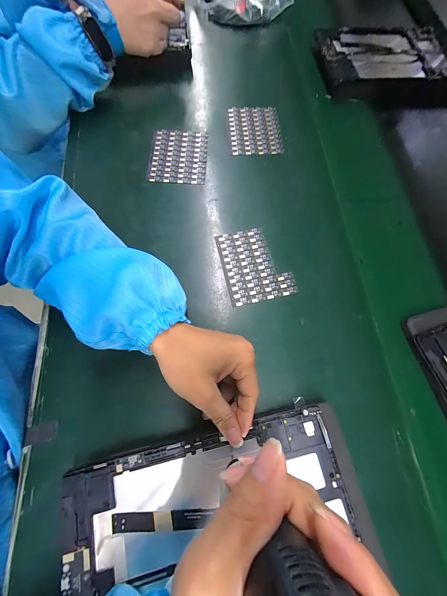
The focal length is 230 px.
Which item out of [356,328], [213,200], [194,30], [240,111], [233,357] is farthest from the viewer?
[194,30]

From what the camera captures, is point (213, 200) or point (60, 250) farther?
point (213, 200)

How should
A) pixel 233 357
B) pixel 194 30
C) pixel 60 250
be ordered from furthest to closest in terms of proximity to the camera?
1. pixel 194 30
2. pixel 60 250
3. pixel 233 357

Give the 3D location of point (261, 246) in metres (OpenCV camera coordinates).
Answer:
(0.050, -0.068, 0.310)

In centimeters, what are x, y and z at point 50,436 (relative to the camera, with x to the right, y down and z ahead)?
(-17.8, 14.3, 24.2)

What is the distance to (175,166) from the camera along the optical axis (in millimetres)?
346

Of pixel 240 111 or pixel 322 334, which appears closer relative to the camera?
pixel 322 334

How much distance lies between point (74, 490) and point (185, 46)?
0.64 m

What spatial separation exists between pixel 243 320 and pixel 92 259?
168 mm

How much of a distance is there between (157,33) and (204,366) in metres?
0.49

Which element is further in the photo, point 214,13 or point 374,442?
point 214,13

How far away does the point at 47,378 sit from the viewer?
0.26m

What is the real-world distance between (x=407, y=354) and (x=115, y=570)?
1.159 ft

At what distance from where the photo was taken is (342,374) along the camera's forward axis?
26.9 cm

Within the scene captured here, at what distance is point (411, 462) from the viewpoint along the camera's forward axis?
0.24m

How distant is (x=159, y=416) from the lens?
256mm

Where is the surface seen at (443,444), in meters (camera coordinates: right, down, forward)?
(0.233, 0.155, 0.248)

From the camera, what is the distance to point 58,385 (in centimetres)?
25.6

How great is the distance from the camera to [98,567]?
0.19m

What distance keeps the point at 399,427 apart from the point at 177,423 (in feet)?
0.78

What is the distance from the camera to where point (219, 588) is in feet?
0.28

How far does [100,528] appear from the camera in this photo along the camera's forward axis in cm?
19.8

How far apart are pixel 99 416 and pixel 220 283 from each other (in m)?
0.20
